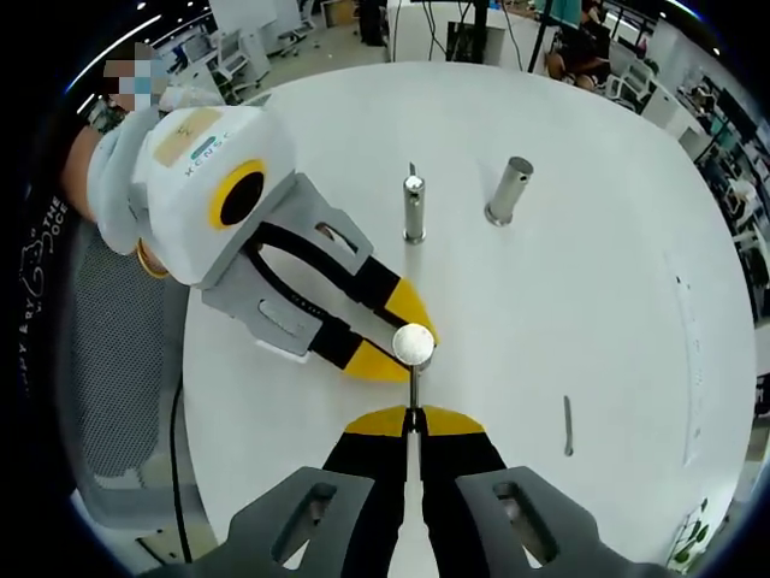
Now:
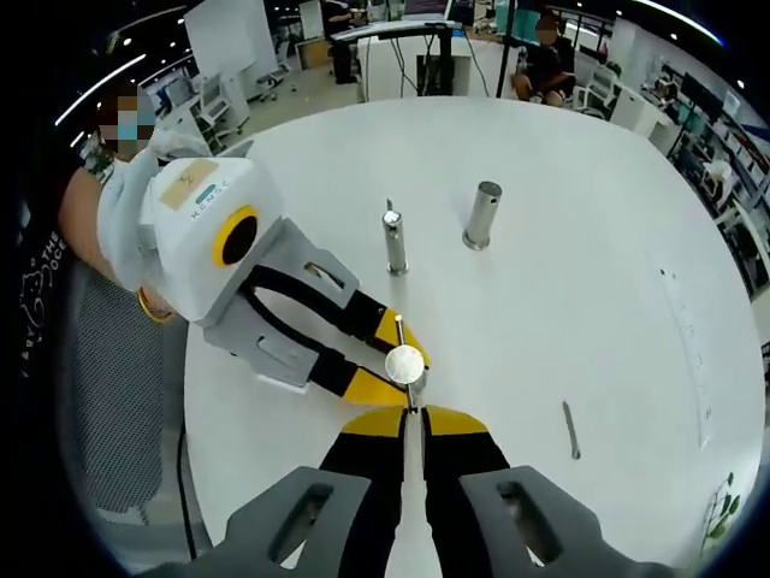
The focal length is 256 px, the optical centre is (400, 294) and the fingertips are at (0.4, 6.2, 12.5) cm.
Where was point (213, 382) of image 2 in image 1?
[213, 342]
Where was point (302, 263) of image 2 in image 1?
[314, 222]
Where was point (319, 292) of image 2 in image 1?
[329, 255]
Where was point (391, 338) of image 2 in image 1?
[401, 312]
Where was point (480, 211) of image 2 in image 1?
[508, 187]
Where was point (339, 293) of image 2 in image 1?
[351, 257]
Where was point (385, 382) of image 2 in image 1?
[390, 357]
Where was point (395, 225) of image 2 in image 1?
[416, 192]
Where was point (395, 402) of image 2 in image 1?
[398, 381]
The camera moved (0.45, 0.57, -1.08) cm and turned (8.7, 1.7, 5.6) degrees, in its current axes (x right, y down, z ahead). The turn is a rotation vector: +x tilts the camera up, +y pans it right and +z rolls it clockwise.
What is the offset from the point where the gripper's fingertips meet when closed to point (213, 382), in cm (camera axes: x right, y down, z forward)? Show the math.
Match in image 1: (213, 342)
Lens distortion: too large to triangulate
Depth: about 17.7 cm
Right of the camera: about -17.1 cm
Down from the camera: about 8.0 cm
Offset = (right, down, depth) - fingertips = (-17.1, 8.0, 17.7) - (0.4, 6.2, 12.5) = (-17.5, 1.8, 5.2) cm
If I closed now, would that point be between the fingertips? no
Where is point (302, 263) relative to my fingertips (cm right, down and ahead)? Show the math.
Match in image 1: (314, 222)
Lens distortion: too large to triangulate
Depth: about 13.5 cm
Right of the camera: about -5.5 cm
Down from the camera: about -1.8 cm
Offset = (right, down, depth) - fingertips = (-5.5, -1.8, 13.5) - (0.4, 6.2, 12.5) = (-5.9, -8.0, 1.0) cm
If I closed now, would that point be between the fingertips? no
